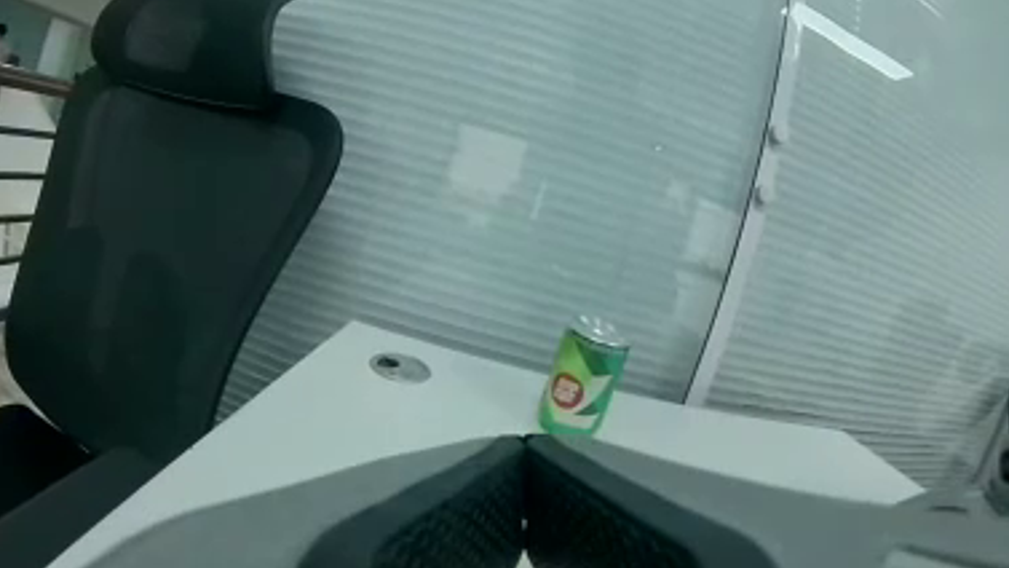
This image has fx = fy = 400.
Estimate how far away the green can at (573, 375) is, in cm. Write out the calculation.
Physical size ≈ 6.2 cm
Endpoints: (551, 368), (615, 390)
Apparent size = √((615 - 551)² + (390 - 368)²) = 68 px
Depth = focal length · physical size / apparent size = 400 · 6.2 / 68 = 36.5 cm
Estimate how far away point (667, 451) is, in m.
0.394
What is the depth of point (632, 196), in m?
0.567
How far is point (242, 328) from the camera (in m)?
0.376
